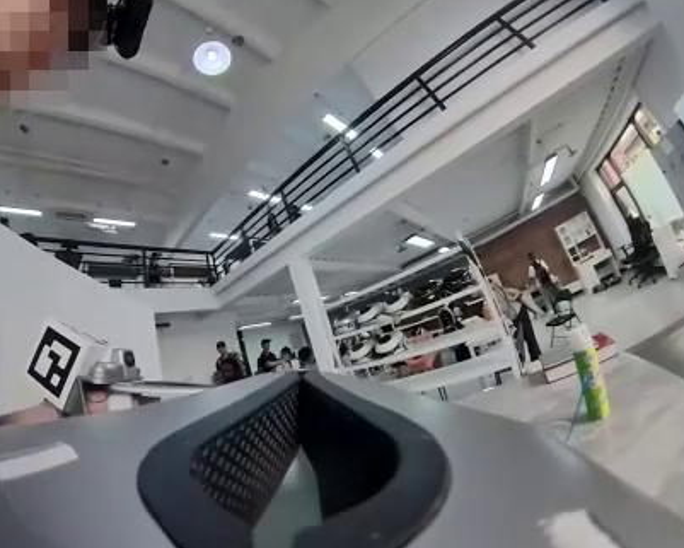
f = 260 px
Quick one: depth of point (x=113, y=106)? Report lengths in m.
3.26 m.
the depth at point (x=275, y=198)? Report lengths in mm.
4448 mm.
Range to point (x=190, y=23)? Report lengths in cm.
268 cm.
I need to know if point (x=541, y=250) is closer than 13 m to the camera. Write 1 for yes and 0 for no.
1
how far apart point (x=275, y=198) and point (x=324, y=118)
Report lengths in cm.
233 cm.
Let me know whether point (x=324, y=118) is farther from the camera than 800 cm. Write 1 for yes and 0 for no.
0
